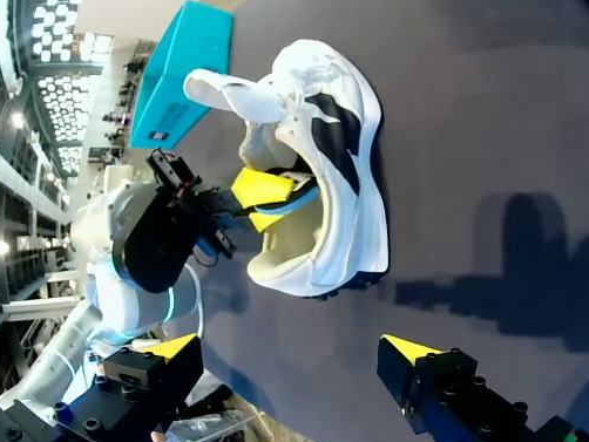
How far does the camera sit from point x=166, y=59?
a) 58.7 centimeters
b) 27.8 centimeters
a
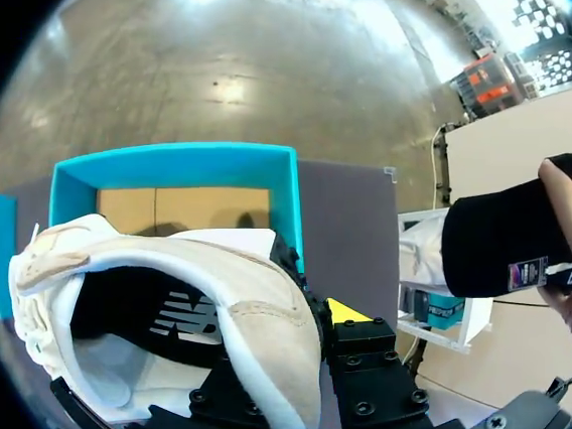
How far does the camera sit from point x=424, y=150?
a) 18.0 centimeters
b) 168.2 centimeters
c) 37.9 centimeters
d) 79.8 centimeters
b
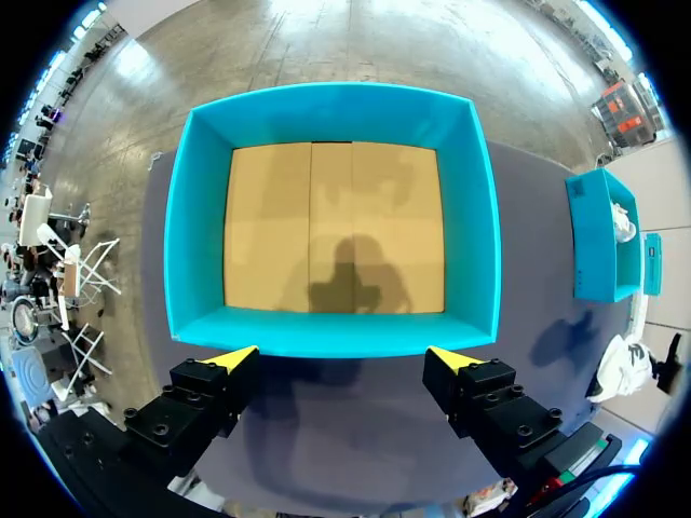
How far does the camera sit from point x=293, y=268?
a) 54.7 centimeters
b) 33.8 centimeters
b
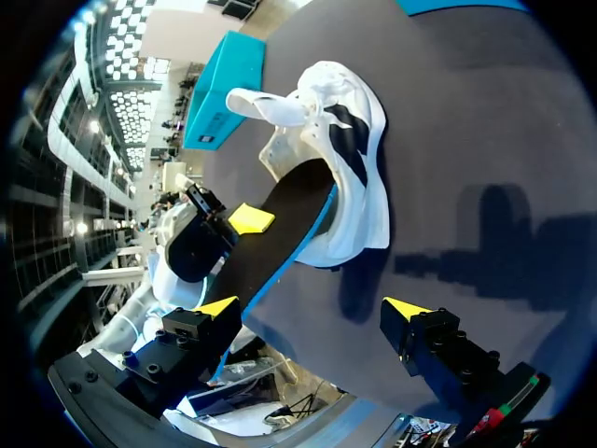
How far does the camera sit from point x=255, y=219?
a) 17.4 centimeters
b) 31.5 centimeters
a
